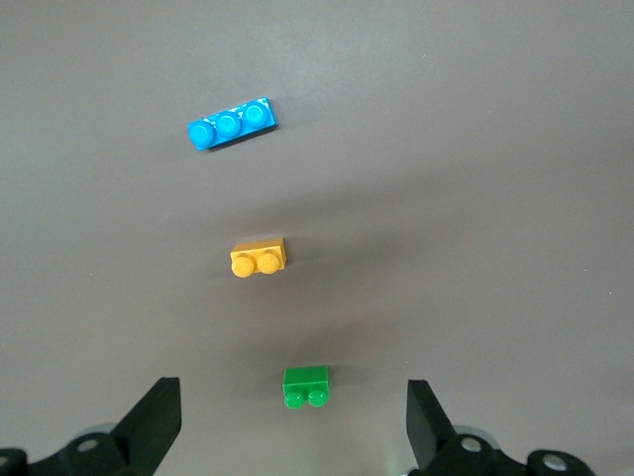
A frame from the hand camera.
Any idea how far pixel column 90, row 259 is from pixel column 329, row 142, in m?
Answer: That's roughly 0.352 meters.
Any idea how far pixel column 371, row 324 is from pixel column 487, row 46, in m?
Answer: That's roughly 0.378 meters.
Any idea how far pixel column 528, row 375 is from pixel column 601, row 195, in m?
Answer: That's roughly 0.277 meters.
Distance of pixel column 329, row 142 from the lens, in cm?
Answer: Depth: 46.9 centimeters.
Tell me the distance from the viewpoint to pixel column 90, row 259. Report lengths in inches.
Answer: Its depth is about 20.1 inches.
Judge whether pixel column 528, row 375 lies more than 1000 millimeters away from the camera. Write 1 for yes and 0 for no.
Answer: 0
